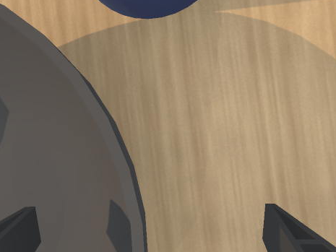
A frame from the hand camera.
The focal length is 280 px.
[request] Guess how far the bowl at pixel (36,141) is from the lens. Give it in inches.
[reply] 4.8 inches.
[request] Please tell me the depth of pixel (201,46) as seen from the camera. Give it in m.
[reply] 0.112 meters.
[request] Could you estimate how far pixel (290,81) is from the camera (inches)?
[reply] 4.1 inches.
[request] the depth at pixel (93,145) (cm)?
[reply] 10.4 centimeters.
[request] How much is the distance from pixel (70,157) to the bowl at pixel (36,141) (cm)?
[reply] 1.7 centimeters.
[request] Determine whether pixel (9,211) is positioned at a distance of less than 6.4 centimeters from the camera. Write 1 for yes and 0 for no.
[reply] 0
